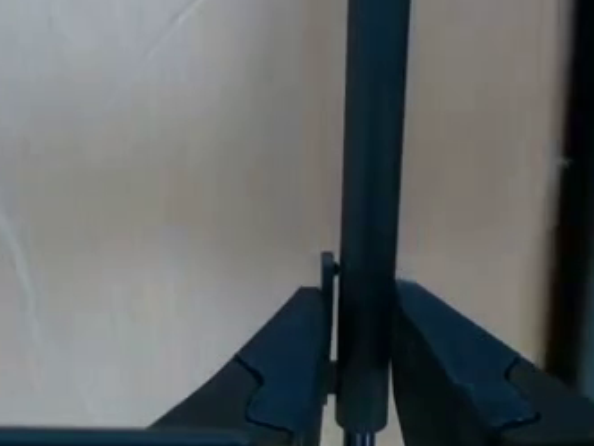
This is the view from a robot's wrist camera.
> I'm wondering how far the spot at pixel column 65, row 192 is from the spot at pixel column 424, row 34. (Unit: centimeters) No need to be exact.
8 cm
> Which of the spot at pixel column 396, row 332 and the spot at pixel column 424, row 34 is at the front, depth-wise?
The spot at pixel column 396, row 332
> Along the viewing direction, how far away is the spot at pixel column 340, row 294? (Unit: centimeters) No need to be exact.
10 cm
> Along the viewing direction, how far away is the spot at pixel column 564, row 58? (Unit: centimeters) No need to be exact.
12 cm
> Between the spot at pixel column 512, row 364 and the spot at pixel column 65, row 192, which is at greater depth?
The spot at pixel column 65, row 192
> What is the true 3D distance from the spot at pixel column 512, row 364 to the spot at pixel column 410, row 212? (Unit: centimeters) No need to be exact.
6 cm
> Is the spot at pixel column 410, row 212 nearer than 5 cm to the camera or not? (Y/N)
N
